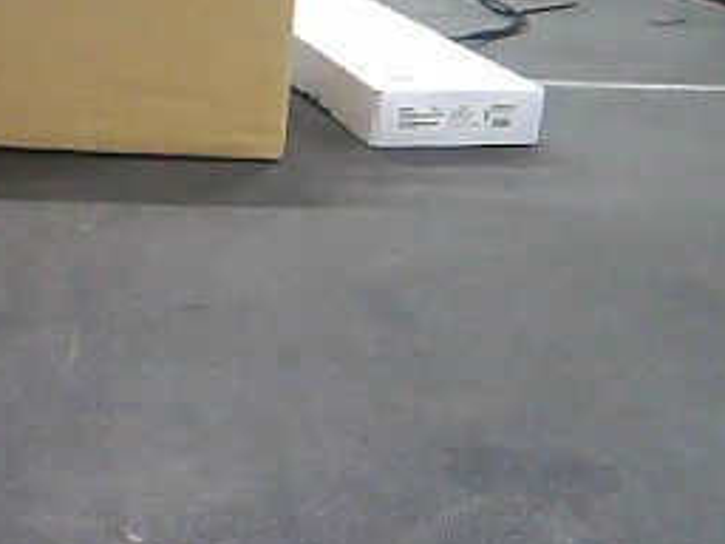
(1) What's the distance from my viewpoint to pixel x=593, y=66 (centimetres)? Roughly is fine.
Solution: 149 cm
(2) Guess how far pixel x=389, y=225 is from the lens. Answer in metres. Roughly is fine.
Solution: 0.88 m
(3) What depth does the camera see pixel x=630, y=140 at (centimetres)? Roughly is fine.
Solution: 117 cm
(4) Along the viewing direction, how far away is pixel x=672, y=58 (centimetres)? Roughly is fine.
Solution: 156 cm
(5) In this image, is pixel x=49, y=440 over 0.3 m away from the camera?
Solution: yes
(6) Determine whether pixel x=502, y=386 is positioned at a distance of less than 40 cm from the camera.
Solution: no
